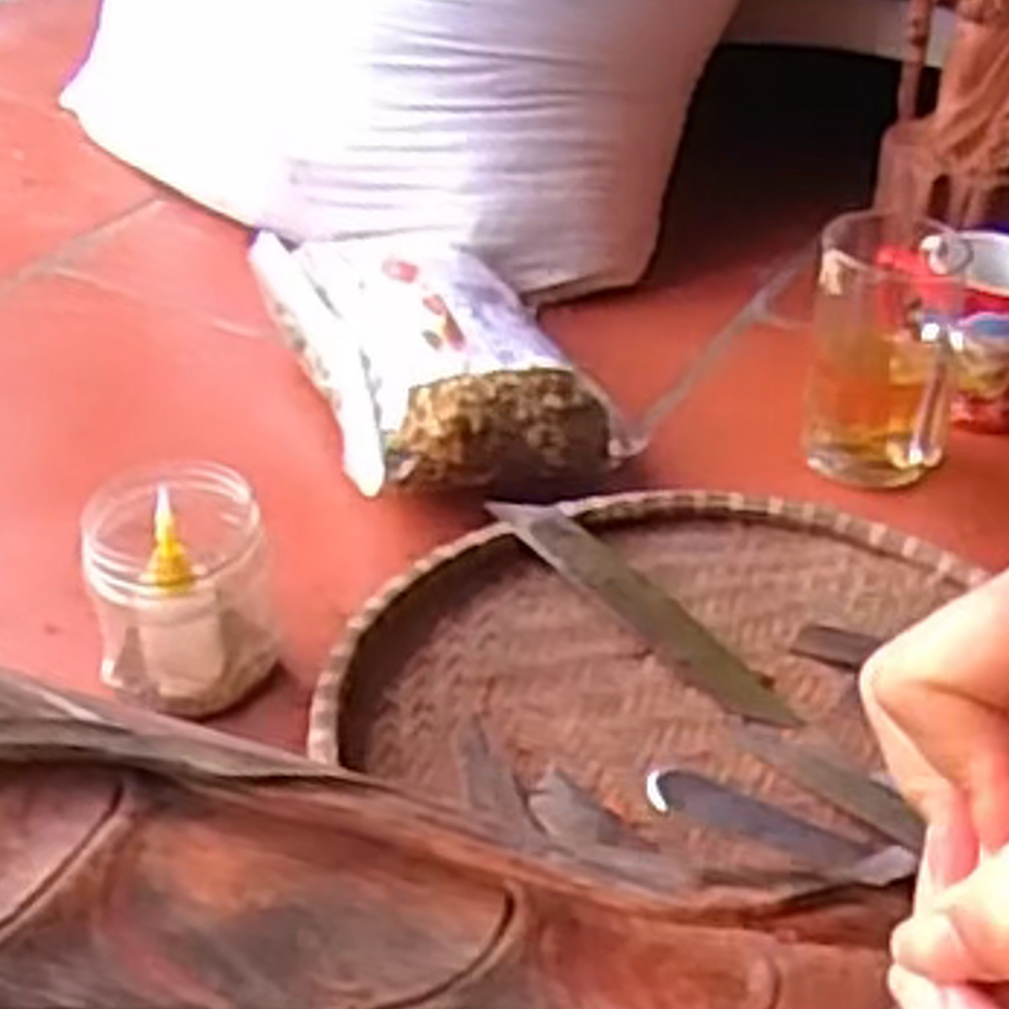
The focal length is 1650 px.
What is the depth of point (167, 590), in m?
0.66
